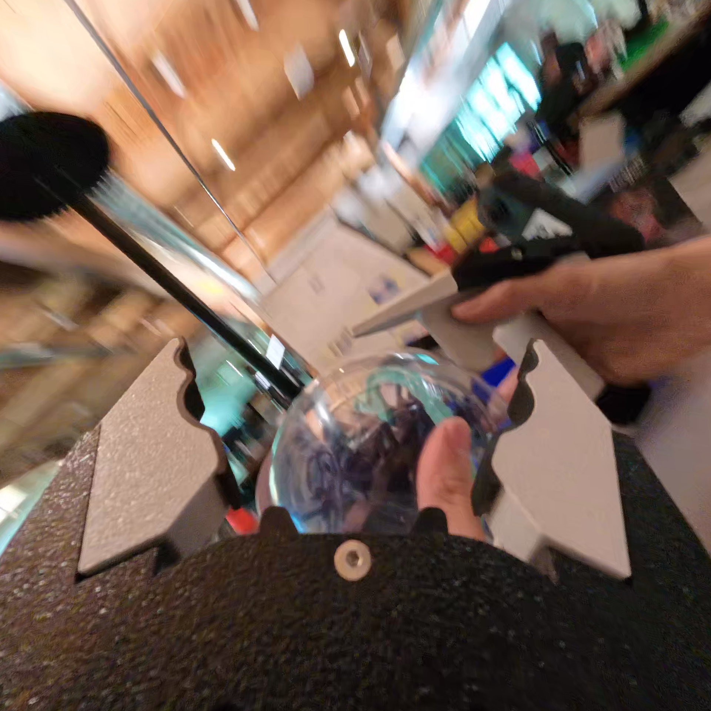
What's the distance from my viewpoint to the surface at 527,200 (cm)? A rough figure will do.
21cm
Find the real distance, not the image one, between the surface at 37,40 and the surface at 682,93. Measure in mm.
4439mm
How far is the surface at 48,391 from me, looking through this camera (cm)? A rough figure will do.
471cm
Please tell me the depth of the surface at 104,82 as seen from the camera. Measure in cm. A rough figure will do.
220cm
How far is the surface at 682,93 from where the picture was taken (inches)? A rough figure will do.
93in
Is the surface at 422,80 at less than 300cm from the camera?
Nope
